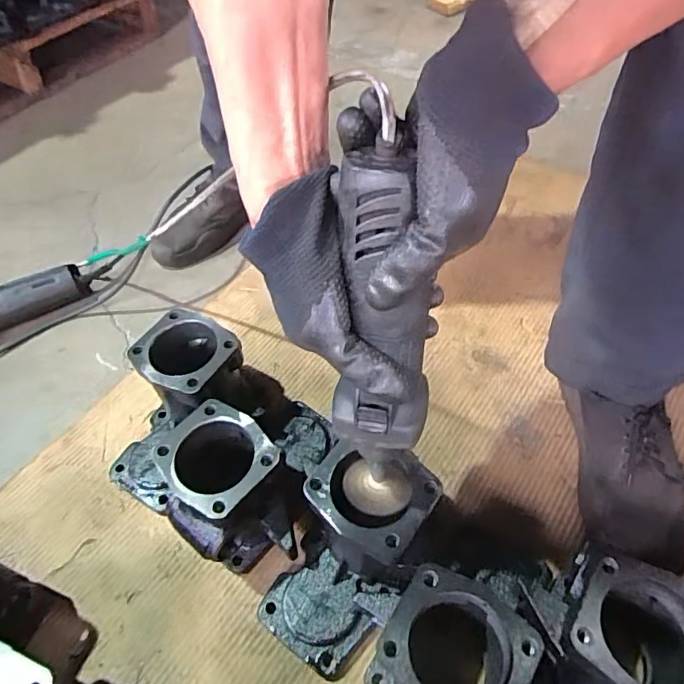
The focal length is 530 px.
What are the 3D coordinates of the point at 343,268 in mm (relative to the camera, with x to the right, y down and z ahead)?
(1, -43, 304)

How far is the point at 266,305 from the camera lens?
0.747 metres

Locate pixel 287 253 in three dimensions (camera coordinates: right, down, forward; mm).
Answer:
(-31, -50, 296)

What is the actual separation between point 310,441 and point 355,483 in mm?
149

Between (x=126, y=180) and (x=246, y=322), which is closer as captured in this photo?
(x=246, y=322)

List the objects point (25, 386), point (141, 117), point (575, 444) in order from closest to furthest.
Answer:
point (575, 444) < point (25, 386) < point (141, 117)

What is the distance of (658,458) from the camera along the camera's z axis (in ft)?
1.702

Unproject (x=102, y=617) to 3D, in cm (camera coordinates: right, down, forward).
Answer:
(-23.4, 26.9, 51.3)

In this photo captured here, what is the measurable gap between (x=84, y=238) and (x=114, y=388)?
1.065 feet

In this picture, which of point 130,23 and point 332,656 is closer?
point 332,656

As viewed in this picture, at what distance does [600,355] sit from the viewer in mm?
489

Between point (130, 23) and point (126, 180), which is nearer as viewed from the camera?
point (126, 180)

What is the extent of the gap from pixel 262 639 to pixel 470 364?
0.388 metres

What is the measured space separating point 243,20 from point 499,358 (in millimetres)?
513

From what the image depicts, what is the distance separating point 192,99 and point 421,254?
105.0 cm

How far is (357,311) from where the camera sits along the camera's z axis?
31.3cm

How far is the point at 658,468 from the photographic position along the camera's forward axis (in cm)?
51.3

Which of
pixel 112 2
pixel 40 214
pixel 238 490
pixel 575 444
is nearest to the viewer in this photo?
pixel 238 490

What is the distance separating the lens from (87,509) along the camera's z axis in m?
0.583

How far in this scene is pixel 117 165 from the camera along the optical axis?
1.009 m

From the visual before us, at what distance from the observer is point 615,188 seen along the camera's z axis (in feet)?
1.389

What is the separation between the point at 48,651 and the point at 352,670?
0.286m

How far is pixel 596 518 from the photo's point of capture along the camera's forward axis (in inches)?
20.35
